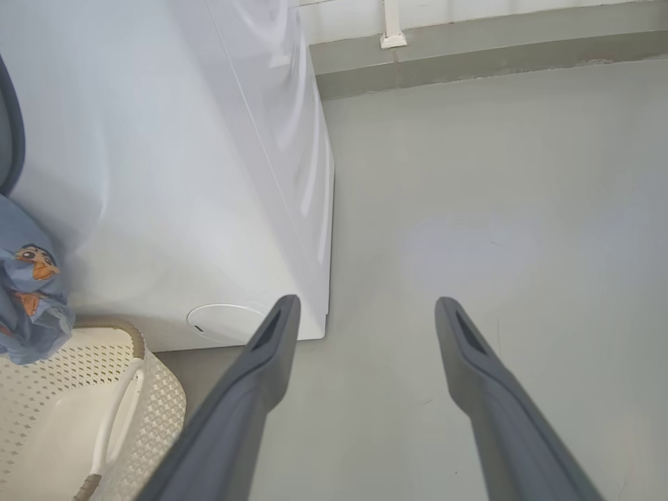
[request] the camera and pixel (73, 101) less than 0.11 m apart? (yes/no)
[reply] no
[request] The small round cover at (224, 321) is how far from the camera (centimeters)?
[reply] 42.6 cm, roughly.
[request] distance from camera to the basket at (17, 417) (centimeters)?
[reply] Looks like 47.5 cm.
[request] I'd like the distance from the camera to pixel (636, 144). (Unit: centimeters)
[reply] I'd say 56.5 cm.
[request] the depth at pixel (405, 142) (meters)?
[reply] Pixel (405, 142) sits about 0.705 m away.
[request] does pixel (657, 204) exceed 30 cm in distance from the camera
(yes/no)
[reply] yes
